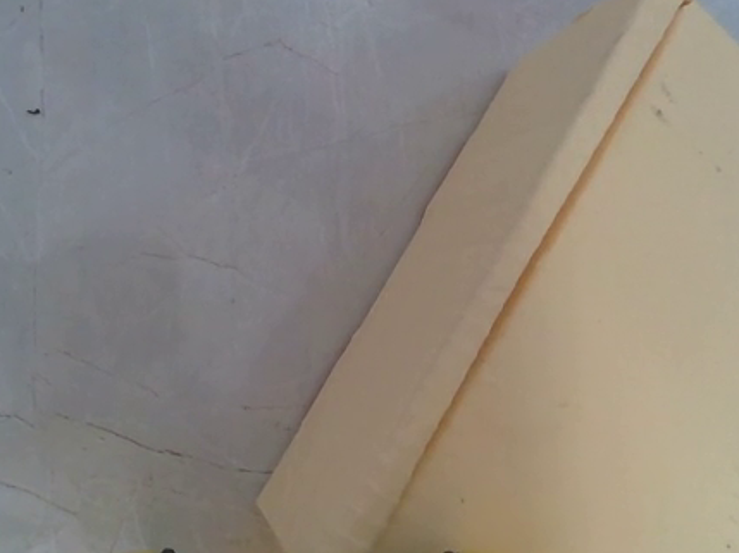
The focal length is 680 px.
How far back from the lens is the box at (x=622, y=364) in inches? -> 4.3in.
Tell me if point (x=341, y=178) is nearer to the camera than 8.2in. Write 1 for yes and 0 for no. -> 1
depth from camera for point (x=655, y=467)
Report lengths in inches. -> 4.4in.
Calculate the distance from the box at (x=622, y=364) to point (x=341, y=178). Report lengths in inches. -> 2.3in.
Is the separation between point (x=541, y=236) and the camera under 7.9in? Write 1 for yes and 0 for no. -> 1
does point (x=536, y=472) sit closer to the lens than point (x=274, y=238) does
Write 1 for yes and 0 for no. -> 1
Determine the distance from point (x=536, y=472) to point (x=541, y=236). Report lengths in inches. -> 1.4in.
